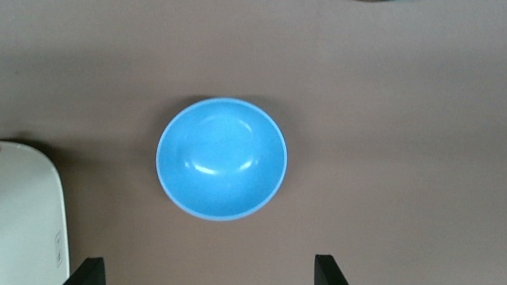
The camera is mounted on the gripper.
**Question:** How far does the TCP still need to travel forward to reach the level of the blue bowl @ 222,154?
**Answer:** Estimated 25 centimetres.

**Question:** Is the gripper lined up with the blue bowl @ 222,154 to within 3 centimetres? (yes/no)
**Answer:** yes

